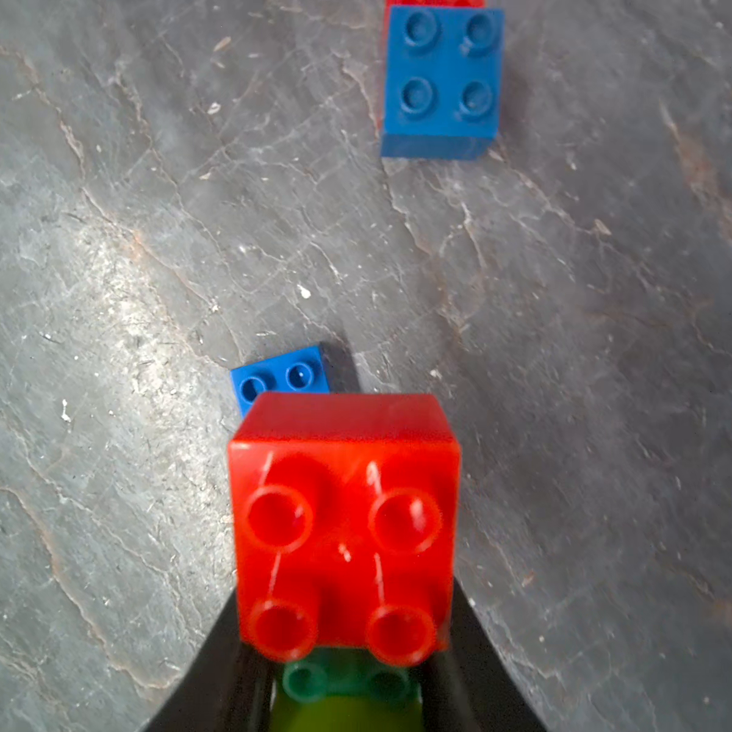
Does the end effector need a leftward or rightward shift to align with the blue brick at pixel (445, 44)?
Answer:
Right.
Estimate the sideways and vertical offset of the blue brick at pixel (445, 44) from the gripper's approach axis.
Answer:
2.8 cm right, 10.9 cm up.
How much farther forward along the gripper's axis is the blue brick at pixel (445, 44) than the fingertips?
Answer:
About 7.4 cm.
